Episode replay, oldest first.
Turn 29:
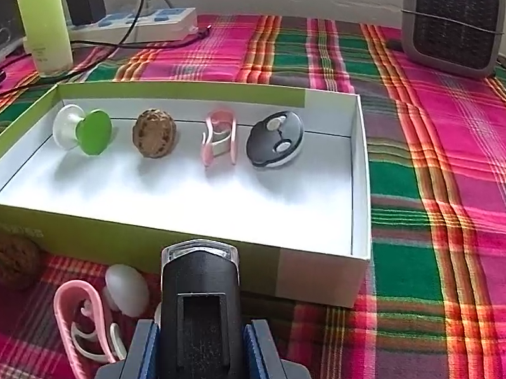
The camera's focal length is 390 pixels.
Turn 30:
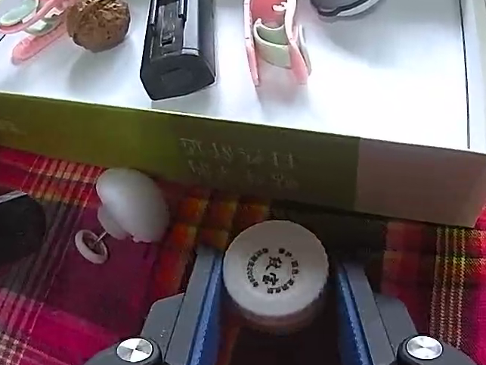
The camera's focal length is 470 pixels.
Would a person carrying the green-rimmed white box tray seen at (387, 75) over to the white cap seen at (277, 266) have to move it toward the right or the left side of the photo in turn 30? left
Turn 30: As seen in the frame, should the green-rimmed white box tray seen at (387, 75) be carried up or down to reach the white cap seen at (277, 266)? down
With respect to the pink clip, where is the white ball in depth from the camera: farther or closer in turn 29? closer
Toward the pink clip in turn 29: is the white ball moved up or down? up
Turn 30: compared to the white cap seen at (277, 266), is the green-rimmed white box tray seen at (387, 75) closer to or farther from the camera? farther
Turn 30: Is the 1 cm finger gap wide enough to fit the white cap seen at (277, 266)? No.
